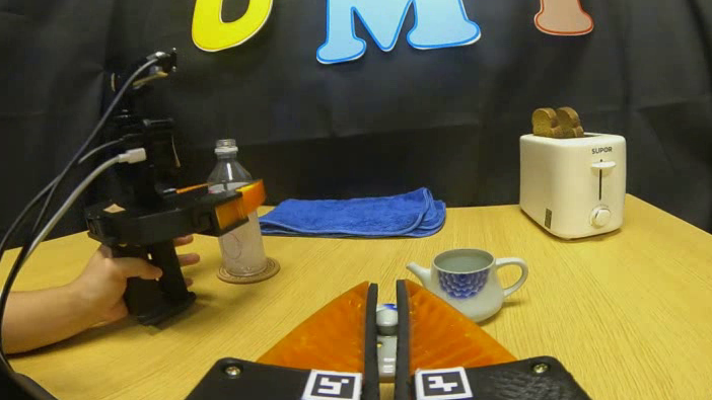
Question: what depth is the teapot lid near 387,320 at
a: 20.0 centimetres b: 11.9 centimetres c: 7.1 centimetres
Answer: b

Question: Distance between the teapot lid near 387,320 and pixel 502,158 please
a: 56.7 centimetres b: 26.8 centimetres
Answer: a

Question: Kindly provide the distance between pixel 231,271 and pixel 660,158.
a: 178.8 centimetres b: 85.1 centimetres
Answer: b

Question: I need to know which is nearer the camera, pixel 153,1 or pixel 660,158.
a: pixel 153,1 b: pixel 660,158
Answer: b

